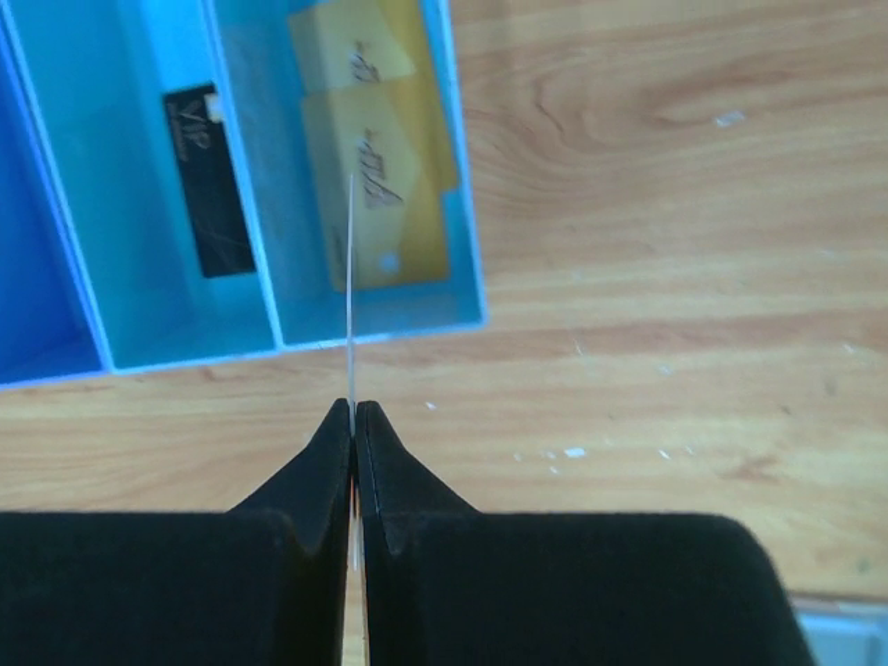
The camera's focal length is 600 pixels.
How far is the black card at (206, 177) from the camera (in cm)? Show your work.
True span ≈ 8.6 cm
Edges: (187, 89), (229, 275)
Span in pixels = √((229 - 187)² + (275 - 89)²) = 191 px
Depth = focal length · true span / span in pixels = 600 · 8.6 / 191 = 27.0 cm
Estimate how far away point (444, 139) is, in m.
0.250
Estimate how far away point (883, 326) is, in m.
0.235
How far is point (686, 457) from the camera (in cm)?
26.7
